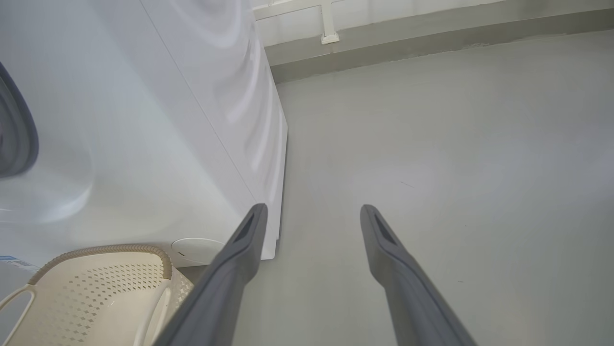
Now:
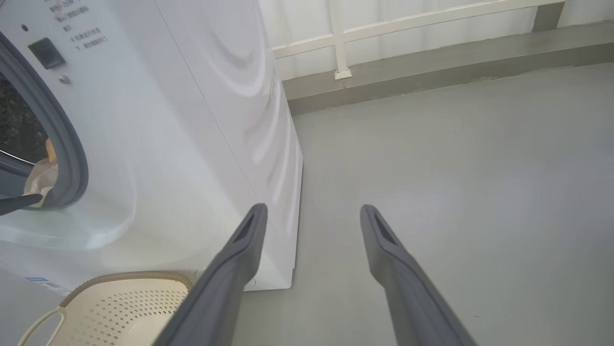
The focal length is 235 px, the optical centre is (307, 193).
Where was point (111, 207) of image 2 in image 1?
[69, 174]
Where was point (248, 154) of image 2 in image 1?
[221, 113]
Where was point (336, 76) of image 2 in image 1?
[323, 40]
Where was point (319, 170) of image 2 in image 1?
[304, 141]
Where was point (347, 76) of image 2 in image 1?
[334, 40]
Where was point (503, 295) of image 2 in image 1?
[487, 261]
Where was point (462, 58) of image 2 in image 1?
[455, 23]
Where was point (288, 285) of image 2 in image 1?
[271, 256]
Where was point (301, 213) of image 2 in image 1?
[285, 184]
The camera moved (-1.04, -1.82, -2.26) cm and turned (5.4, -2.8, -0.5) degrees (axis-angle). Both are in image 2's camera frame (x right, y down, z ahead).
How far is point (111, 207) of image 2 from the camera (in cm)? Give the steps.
Match in image 1: (69, 174)
Lens distortion: too large to triangulate
Estimated depth ≈ 31.4 cm
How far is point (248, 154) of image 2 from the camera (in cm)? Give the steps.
Match in image 1: (221, 113)
Lens distortion: small
With the camera's turn undone = (221, 113) rotated by (-5.4, 2.8, 0.5) degrees = (236, 137)
Disparity in y = 137 - 154 = -17 px
Pixels from centre = 137 - 193 = -56 px
Depth = (focal length × move down - pixels from centre × move ahead) / disparity = (235 × (-1.82) - (-56) × (-2.26)) / (-17) = (-427.7 - 126.56) / (-17) = -554.26 / (-17) = 32.6 cm
